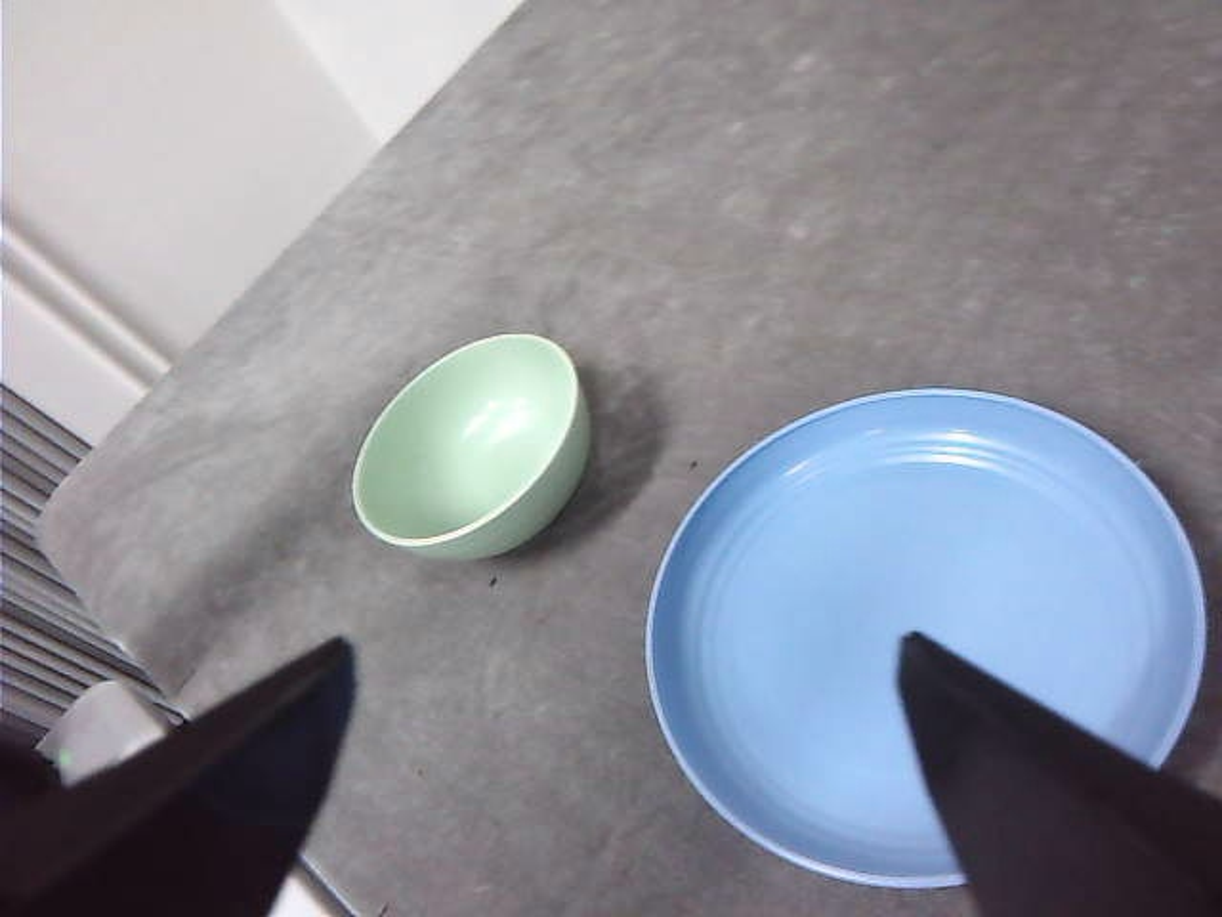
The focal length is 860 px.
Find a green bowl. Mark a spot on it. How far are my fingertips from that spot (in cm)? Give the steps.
Where the fingertips would meet: at (633, 662), depth ≈ 12.3 cm
Green bowl: at (472, 459), depth ≈ 51.5 cm
Forward = object depth - fingertip depth = 51.5 - 12.3 = 39.2 cm
Right of the fingertips ≈ -9.3 cm
Down from the fingertips ≈ -2.7 cm
Distance = √(forward² + right² + down²) = √(39.2² + (-9.3)² + (-2.7)²) = 40.4 cm
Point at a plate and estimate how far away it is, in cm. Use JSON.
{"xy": [974, 520], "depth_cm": 35.6}
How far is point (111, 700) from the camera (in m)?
0.517
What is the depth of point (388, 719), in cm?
43.1
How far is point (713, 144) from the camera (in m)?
0.611
